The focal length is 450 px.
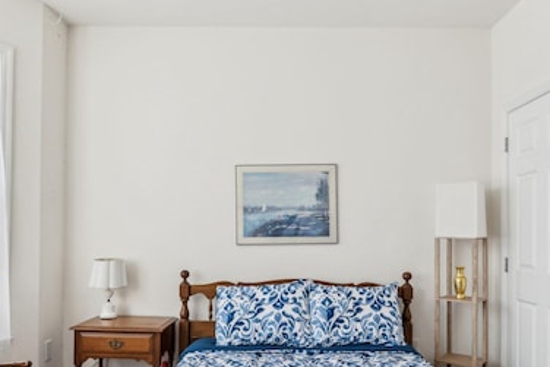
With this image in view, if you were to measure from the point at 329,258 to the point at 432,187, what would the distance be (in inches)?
37.9

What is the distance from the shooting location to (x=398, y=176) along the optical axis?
3512 mm

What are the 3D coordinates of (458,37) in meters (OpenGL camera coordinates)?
(1.43, 1.12, -3.63)

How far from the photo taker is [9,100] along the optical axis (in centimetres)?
309

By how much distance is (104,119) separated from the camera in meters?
3.57

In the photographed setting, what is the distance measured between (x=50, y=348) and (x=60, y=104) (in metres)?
1.86

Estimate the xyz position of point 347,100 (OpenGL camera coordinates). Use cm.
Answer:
(56, 64, -358)

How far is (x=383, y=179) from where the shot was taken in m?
3.51

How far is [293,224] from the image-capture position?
3.46 meters

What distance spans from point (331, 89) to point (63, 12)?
6.83 feet

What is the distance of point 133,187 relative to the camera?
11.5 feet

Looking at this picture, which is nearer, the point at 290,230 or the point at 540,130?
the point at 540,130

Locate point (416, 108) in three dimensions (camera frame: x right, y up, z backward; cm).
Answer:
(110, 57, -357)

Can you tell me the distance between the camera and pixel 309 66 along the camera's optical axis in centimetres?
362

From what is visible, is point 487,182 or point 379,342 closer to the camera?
point 379,342

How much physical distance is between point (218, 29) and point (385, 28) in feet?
4.28

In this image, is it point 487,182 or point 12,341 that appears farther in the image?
point 487,182

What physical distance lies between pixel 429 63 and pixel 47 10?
2.89 m

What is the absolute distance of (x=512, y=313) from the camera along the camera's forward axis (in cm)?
309

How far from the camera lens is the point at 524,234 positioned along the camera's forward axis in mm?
3006

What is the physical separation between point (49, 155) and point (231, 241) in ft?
4.91
